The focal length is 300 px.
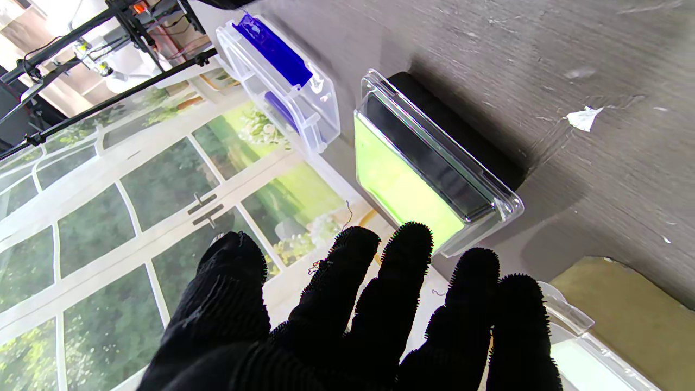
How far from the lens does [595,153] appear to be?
157 mm

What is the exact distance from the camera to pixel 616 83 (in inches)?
5.04

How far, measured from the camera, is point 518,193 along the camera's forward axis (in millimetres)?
225

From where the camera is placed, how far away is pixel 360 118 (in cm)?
23.8

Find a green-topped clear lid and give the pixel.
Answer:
[407, 184]

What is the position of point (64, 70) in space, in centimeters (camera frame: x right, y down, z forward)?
(-155.7, -77.3, 165.2)

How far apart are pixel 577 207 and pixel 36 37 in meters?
3.390

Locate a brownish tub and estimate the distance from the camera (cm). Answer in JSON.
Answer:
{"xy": [624, 315], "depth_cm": 17.3}

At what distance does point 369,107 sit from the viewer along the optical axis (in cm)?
22.9

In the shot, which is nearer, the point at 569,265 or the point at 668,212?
the point at 668,212

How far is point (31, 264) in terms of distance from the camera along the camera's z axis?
2.084 ft

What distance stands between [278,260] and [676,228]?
19.03 inches

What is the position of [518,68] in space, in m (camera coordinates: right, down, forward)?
(0.098, -0.076, 0.162)

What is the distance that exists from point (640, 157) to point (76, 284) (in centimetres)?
81.9

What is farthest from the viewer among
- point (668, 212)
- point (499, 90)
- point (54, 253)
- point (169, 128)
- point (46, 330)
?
point (169, 128)

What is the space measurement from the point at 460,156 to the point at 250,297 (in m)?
0.164

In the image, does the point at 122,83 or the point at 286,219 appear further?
the point at 122,83

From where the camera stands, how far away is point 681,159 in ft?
0.412

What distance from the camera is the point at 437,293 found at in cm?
47.0

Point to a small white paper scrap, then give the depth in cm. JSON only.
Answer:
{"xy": [583, 119], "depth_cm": 15.0}
